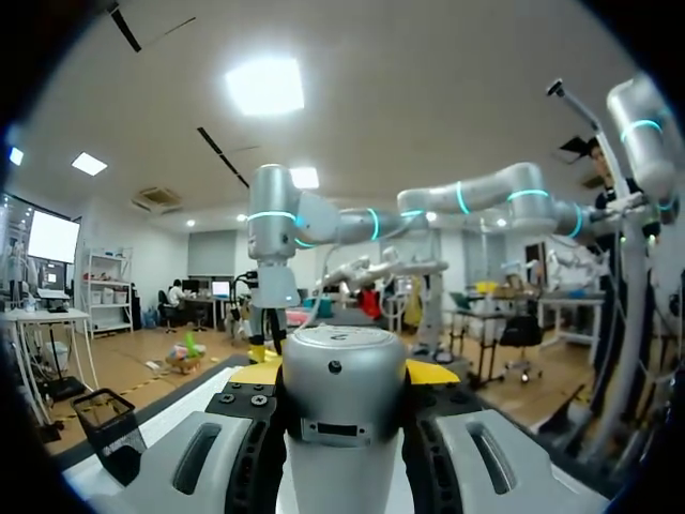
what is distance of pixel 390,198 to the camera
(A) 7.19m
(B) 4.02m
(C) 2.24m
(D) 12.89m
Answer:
(B) 4.02m
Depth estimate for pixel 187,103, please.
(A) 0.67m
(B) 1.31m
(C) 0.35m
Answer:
(B) 1.31m
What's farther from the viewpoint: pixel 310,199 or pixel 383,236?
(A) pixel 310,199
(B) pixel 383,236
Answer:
(B) pixel 383,236
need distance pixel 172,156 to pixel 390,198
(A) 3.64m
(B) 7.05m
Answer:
(A) 3.64m
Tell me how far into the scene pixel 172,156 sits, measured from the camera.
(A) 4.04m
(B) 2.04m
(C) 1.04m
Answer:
(B) 2.04m
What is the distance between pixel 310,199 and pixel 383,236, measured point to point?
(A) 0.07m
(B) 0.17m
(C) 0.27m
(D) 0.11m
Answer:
(C) 0.27m
